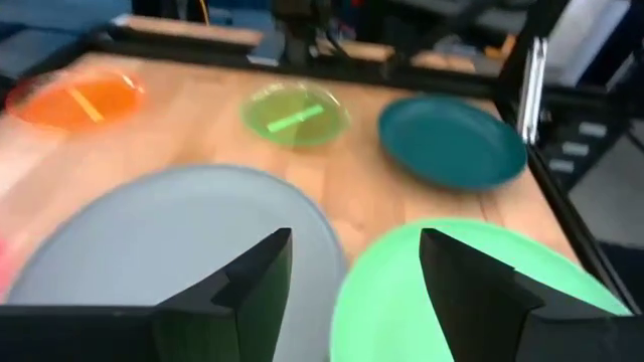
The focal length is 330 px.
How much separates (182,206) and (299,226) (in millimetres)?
124

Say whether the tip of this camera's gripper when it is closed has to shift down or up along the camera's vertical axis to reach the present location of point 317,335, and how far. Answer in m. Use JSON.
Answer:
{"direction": "down", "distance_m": 0.095}

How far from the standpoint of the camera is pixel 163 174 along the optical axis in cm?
34.9

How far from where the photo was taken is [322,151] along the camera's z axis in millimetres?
427

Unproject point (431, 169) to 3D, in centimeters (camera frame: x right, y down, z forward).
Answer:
(13.3, -1.9, 40.8)

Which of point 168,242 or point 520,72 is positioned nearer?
point 168,242

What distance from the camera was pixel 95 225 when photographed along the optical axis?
0.994 ft

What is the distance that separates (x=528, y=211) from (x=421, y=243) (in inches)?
13.76

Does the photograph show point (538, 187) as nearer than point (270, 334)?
No

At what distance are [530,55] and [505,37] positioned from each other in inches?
9.58

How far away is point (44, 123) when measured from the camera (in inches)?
16.28

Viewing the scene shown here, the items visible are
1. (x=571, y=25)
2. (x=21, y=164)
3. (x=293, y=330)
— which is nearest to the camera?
(x=293, y=330)

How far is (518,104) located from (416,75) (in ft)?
0.586

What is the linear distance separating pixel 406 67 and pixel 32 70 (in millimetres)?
578

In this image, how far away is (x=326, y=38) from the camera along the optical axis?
0.602m

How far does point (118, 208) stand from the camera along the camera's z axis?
0.319 meters

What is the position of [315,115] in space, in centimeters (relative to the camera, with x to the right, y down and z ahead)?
(-1.4, -10.3, 48.3)

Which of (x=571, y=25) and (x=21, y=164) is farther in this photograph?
(x=571, y=25)

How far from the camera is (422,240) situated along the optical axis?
0.104 meters

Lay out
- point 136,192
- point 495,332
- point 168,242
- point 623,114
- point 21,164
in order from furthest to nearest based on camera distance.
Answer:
point 623,114
point 21,164
point 136,192
point 168,242
point 495,332

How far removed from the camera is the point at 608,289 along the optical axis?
31.2 centimetres

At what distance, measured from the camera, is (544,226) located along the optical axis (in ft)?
1.215

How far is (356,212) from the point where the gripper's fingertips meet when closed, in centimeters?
25.0

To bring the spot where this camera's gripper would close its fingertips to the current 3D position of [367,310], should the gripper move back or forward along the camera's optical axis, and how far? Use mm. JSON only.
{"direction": "forward", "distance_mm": 151}

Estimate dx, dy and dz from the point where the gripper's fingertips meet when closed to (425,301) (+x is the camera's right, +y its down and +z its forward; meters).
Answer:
(0.080, 0.086, 0.183)

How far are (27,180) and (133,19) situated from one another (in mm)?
451

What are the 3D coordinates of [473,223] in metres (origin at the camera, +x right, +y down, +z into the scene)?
(0.143, 0.038, 0.313)
